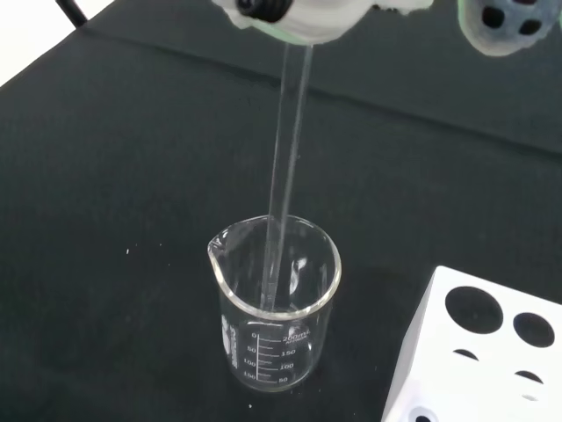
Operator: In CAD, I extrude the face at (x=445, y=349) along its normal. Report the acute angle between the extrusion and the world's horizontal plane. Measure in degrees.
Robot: 85
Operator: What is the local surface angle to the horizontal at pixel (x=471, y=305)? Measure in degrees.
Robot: 79
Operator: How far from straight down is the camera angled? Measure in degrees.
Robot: 41
